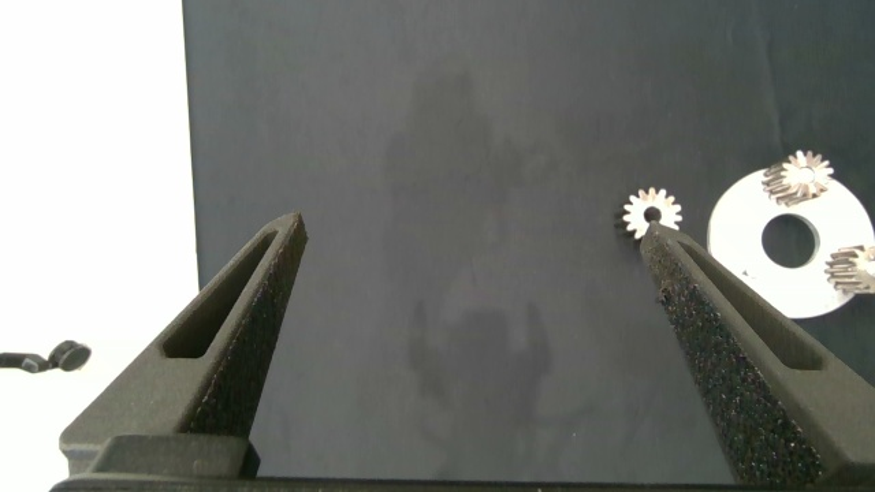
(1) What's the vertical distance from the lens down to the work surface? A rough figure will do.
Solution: Approx. 438 mm
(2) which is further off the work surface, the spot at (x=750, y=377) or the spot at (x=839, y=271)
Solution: The spot at (x=750, y=377)
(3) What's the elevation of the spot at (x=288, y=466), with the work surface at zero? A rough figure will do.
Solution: Approx. 0 mm
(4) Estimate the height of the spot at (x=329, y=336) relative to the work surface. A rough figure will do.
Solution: Approx. 0 mm
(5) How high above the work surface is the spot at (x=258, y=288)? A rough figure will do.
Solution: Approx. 348 mm
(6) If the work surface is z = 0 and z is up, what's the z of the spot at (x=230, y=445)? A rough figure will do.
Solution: Approx. 372 mm
